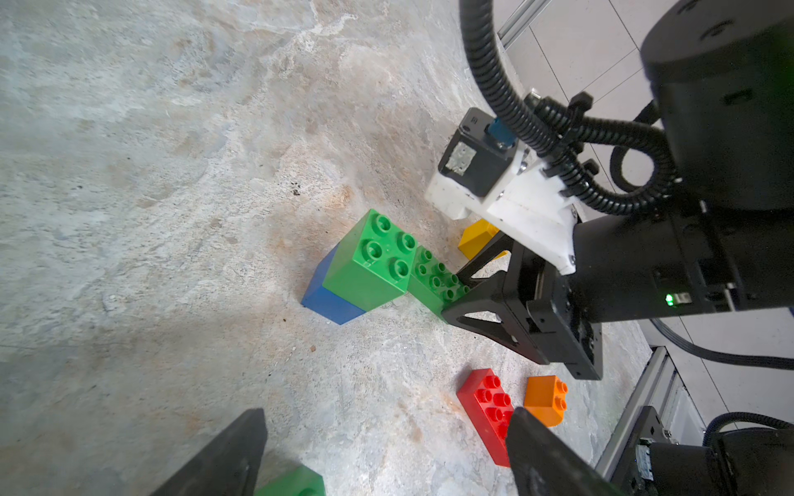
How far away along the pointing direction is the small blue plastic brick at pixel (321,300) from the gripper fingertips? Roughly is fine.
=> 7 cm
Is the small blue plastic brick at pixel (321,300) sitting left or right of the fingertips?
=> left
Where's the small green brick at pixel (368,274) relative to you, gripper frame, all three ways? Roughly is fine.
=> 1 cm to the left; 3 cm up; 5 cm forward
